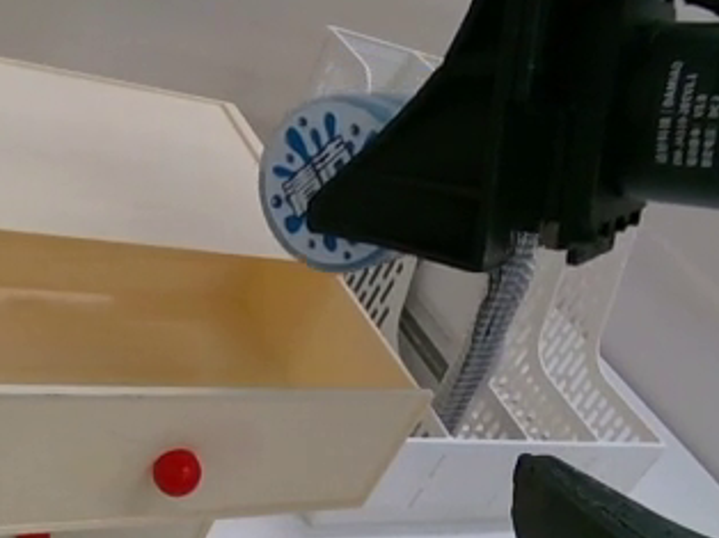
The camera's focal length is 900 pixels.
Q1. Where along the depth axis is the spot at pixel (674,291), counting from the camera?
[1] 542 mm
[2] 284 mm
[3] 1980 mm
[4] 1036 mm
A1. 4

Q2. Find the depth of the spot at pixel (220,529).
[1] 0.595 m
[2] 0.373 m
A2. 1

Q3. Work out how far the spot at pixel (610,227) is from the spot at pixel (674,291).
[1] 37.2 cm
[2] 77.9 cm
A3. 2

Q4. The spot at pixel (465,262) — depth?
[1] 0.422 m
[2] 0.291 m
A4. 2

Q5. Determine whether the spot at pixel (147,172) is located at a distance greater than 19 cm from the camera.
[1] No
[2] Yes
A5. 2

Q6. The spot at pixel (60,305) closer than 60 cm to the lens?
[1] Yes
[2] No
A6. 1

